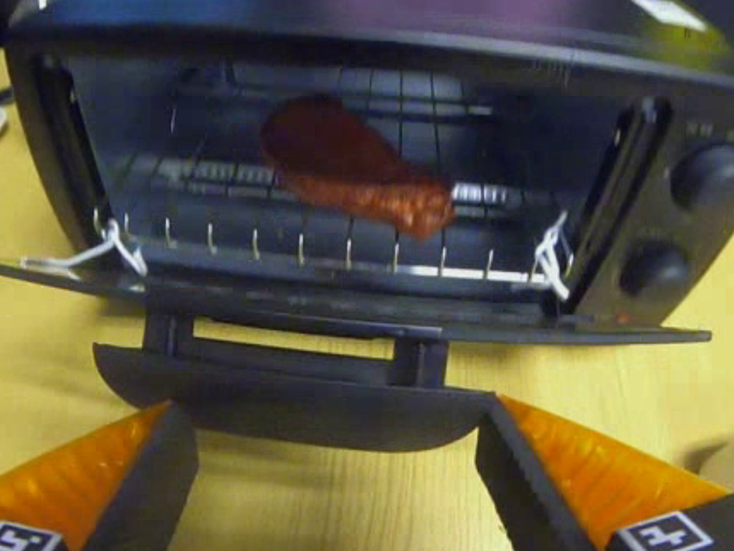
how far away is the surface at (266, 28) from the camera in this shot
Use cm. About 16.8 centimeters.
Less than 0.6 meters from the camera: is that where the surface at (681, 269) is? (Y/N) Y.
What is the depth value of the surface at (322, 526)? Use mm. About 227 millimeters.
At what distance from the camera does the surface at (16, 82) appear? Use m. About 0.186 meters.
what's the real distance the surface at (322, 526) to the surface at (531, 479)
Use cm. About 14.9 centimeters.
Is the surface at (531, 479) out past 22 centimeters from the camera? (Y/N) N.
